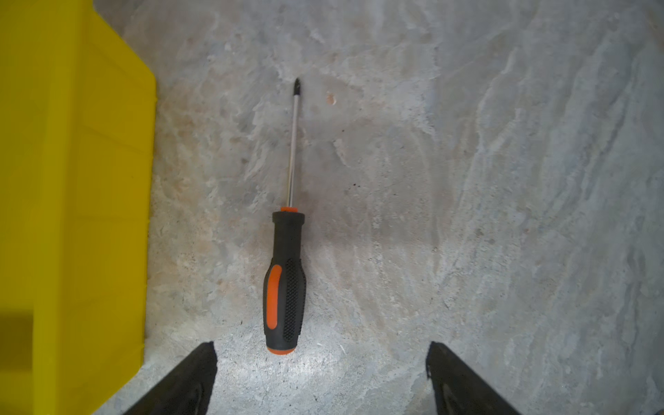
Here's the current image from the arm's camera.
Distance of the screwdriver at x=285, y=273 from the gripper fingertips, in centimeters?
7.4 cm.
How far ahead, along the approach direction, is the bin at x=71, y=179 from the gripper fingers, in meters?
0.044 m.
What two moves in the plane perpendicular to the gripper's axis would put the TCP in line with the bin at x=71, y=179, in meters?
Left by 0.125 m / up by 0.051 m.
